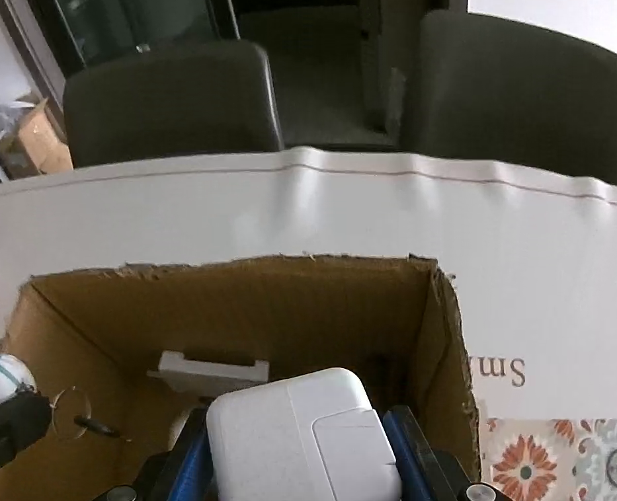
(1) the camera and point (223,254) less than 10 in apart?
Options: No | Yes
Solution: No
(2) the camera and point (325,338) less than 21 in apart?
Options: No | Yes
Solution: Yes
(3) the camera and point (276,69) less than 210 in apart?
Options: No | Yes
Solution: Yes
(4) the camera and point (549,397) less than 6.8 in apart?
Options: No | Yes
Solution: No
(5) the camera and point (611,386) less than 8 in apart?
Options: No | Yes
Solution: No
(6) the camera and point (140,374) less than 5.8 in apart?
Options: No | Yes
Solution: No
